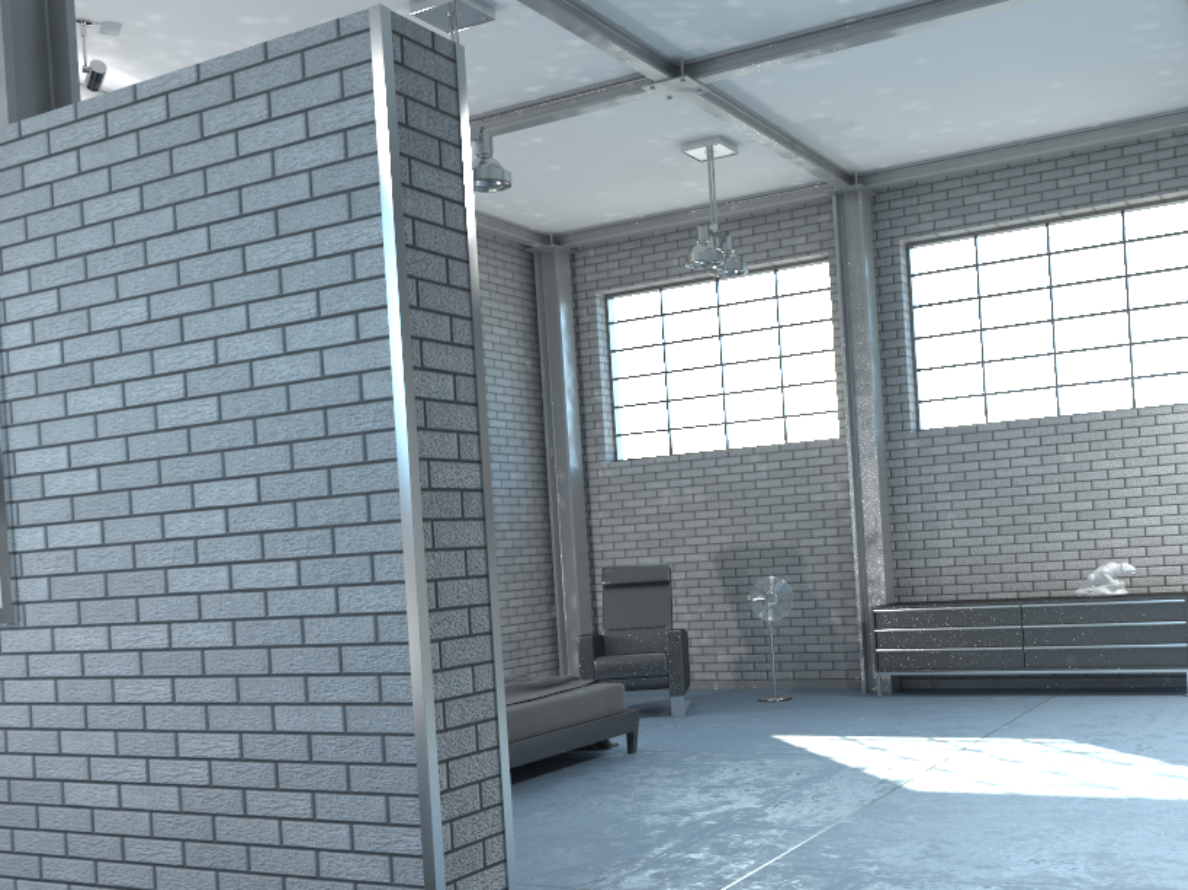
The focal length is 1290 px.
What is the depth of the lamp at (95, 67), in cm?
644.8
